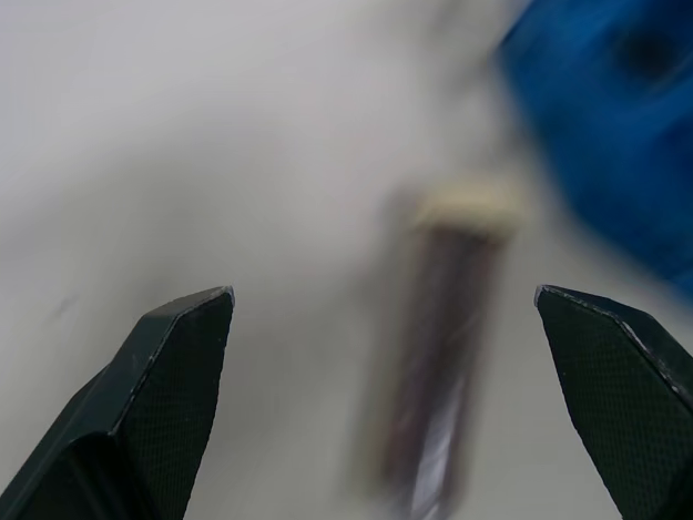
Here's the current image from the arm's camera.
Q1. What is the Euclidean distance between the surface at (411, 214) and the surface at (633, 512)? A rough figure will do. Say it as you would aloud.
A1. eleven centimetres

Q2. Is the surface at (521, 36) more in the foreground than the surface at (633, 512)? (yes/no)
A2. no

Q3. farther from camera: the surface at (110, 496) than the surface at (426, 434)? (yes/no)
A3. no

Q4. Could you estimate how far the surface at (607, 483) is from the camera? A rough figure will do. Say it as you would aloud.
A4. eight centimetres

